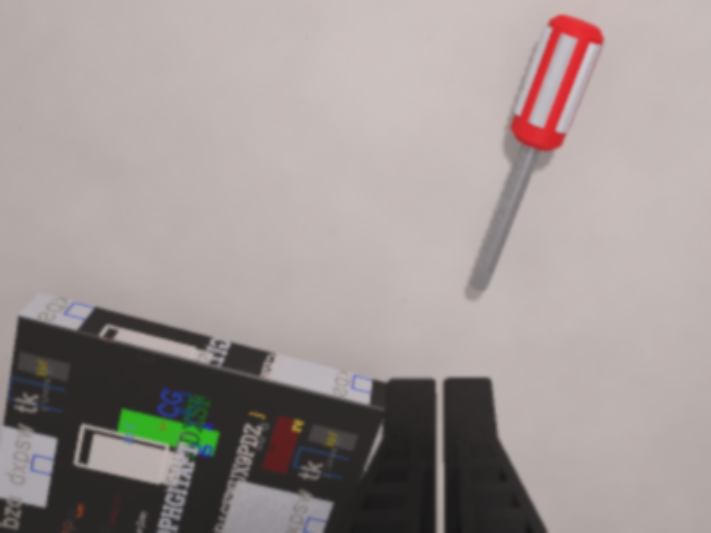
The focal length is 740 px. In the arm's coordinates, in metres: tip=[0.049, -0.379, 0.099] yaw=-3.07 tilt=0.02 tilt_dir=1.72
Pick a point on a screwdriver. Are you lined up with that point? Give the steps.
Screwdriver: at (543, 119)
Spot straight below the gripper: (437, 113)
Error right in the picture: about 0.039 m
Error up in the picture: about 0.004 m
Picture right, in the arm's axes = (cos(yaw), sin(yaw)) = (cos(-3.07), sin(-3.07)) = (-0.997, -0.072)
Picture up, in the arm's axes = (-sin(yaw), cos(yaw)) = (0.072, -0.997)
Move = error right * picture right + error up * picture up = 0.039 * (-0.997, -0.072) + 0.004 * (0.072, -0.997) = (-0.039, -0.007) m
New position = tip + move = (0.049, -0.379) + (-0.039, -0.007) = (0.010, -0.386) m
Distance to move = sqrt((-0.039)^2 + (-0.007)^2) = 0.040 m
Lined up (within 0.02 m)? 0.040 >= 0.02, so no
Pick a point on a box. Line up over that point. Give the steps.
Box: at (173, 429)
Spot straight below the gripper: (437, 113)
Error right in the picture: about -0.119 m
Error up in the picture: about -0.141 m
Picture right, in the arm's axes = (cos(yaw), sin(yaw)) = (cos(-3.07), sin(-3.07)) = (-0.997, -0.072)
Picture up, in the arm's axes = (-sin(yaw), cos(yaw)) = (0.072, -0.997)
Move = error right * picture right + error up * picture up = -0.119 * (-0.997, -0.072) + (-0.141) * (0.072, -0.997) = (0.108, 0.149) m
New position = tip + move = (0.049, -0.379) + (0.108, 0.149) = (0.157, -0.230) m
Distance to move = sqrt(0.108^2 + 0.149^2) = 0.184 m
Already lined up (within 0.02 m)? 0.184 >= 0.02, so no
